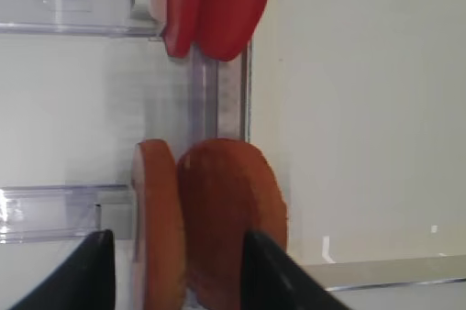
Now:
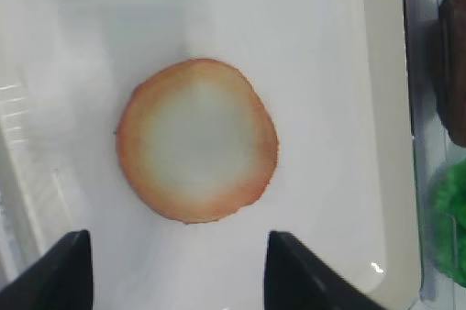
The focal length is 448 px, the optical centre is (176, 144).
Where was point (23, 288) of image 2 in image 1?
on the gripper
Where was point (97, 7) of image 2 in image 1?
out of view
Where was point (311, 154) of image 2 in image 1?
out of view
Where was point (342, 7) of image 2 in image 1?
out of view
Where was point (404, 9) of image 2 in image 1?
out of view
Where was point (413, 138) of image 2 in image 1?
out of view
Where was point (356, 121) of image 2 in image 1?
out of view
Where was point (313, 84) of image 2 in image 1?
out of view
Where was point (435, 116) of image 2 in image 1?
out of view
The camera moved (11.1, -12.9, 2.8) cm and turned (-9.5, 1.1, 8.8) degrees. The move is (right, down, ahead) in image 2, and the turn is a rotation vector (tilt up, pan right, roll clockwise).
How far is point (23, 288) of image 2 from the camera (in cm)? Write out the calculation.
In image 1: it moves with the camera, so can't triangulate
Estimated depth ≈ 8.6 cm
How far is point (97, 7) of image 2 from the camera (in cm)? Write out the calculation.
In image 1: out of view, so can't triangulate
Estimated depth ≈ 25.3 cm
